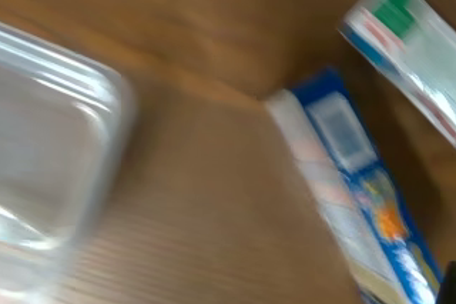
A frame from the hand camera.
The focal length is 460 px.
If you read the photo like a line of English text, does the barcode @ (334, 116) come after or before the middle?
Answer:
after
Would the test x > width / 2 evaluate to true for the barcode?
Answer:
yes
